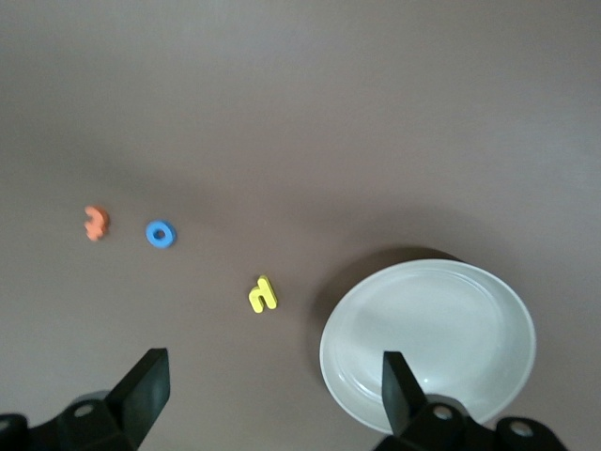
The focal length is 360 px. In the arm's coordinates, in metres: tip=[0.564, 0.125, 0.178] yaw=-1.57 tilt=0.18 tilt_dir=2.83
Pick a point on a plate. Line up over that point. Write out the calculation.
Plate: at (460, 326)
Going straight down, the gripper lands at: (299, 236)
Error right in the image ≈ 0.156 m
Error up in the image ≈ -0.090 m
Image right, in the arm's axes = (cos(yaw), sin(yaw)) = (cos(-1.57), sin(-1.57)) = (0.001, -1.000)
Image up, in the arm's axes = (-sin(yaw), cos(yaw)) = (1.000, 0.001)
Move = error right · image right + error up · image up = 0.156 · (0.001, -1.000) + (-0.090) · (1.000, 0.001) = (-0.090, -0.156) m
Goal = tip + move = (0.564, 0.125) + (-0.090, -0.156) = (0.474, -0.031) m
Distance to move = √((-0.090)² + (-0.156)²) = 0.180 m
Lined up to begin with (within 0.02 m)? 0.180 ≥ 0.02, so no
